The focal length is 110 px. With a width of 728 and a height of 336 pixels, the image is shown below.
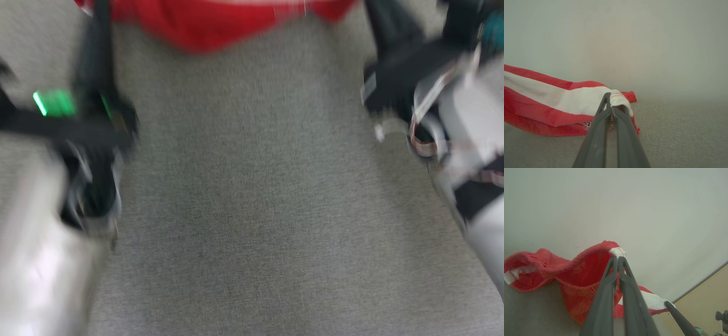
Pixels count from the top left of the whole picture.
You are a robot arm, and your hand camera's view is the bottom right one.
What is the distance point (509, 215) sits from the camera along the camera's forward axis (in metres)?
0.287

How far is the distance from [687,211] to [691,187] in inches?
4.02

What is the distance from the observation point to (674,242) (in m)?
0.629

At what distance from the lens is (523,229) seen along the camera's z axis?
319 mm

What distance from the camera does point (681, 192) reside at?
0.469m

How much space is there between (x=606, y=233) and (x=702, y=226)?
0.517 metres

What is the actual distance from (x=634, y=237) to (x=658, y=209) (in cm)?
14.9

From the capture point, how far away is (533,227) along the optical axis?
12.86 inches

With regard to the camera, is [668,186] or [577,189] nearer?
[577,189]

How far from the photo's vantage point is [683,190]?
46.8 centimetres

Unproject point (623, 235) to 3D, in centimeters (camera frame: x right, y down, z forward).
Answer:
(3.1, -6.9, 47.3)

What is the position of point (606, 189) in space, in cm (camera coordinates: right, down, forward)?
(-2.8, -19.5, 35.4)

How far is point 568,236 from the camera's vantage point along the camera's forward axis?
1.254ft

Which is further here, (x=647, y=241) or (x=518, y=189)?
(x=647, y=241)

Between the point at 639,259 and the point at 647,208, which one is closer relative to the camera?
the point at 647,208

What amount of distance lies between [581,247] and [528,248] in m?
0.168

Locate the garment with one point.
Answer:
(575, 277)

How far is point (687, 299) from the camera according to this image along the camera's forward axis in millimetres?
1080
